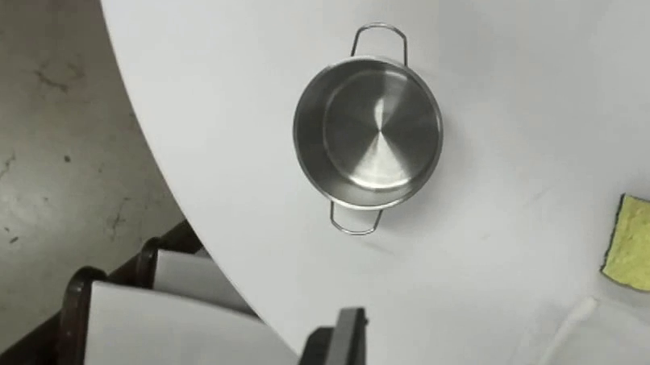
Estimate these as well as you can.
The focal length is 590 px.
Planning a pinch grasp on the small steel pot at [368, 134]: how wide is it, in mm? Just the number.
105
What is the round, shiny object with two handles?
It is an empty stainless steel pot.
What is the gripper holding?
The gripper doesn't appear to be holding or touching anything.
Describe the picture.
Seen from above, an empty steel pot with two loop handles sits on a white table with a curved edge, with a yellow sponge-like item at the right, chairs at the lower left and part of a dark gripper at the bottom.
